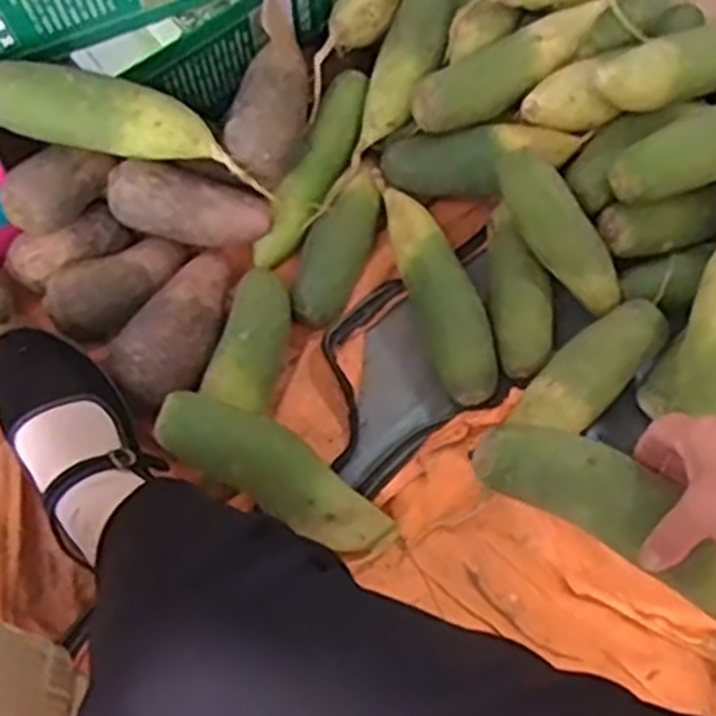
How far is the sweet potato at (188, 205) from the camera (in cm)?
80.6
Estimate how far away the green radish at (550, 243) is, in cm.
78.6
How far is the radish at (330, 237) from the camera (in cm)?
83.4
